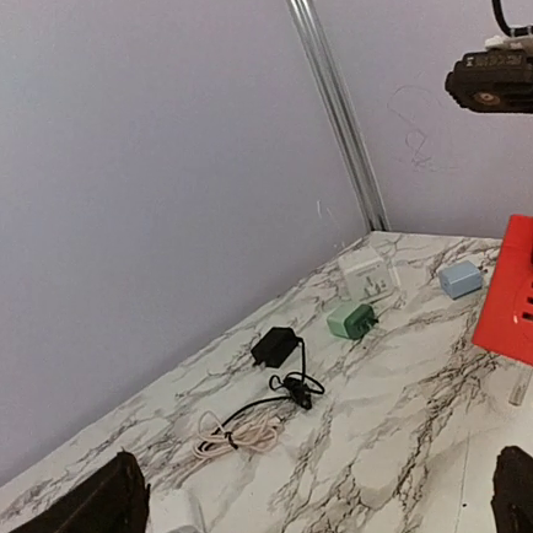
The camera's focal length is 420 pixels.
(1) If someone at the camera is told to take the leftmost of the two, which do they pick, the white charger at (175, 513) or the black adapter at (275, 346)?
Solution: the white charger
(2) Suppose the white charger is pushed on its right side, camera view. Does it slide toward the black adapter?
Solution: no
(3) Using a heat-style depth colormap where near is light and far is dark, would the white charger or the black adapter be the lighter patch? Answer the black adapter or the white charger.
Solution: the white charger
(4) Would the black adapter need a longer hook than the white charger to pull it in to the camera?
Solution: yes
